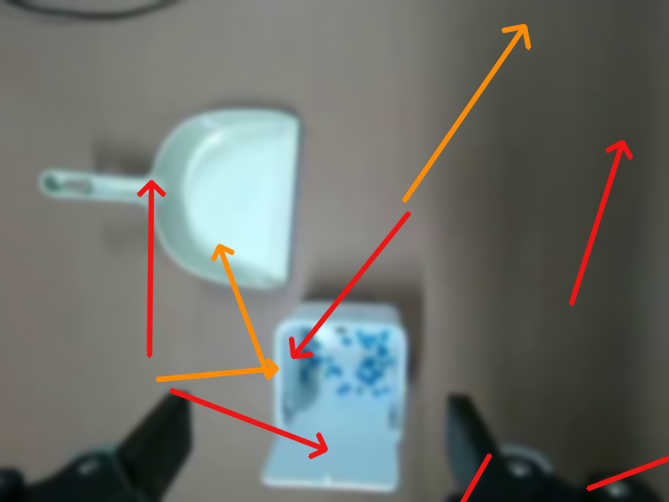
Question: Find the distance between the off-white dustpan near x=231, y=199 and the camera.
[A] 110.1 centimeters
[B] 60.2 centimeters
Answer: B

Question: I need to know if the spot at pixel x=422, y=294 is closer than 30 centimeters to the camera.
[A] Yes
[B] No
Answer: B

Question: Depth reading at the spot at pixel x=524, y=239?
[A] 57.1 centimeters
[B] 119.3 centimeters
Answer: A

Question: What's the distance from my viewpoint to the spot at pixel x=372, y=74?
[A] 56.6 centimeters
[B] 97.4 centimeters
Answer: A

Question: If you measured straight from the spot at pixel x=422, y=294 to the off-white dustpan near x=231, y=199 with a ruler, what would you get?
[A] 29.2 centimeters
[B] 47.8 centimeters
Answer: A

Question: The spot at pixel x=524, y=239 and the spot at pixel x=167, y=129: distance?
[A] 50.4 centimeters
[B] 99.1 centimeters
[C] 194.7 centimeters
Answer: A

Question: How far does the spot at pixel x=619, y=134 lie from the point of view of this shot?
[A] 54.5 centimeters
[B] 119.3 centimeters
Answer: A

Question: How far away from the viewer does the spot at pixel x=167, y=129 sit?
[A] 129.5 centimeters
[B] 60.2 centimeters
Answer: B

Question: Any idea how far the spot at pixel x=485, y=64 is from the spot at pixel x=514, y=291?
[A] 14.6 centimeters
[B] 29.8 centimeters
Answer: B

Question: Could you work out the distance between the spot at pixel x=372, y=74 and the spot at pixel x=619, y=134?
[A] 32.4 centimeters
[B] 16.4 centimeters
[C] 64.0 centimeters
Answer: A

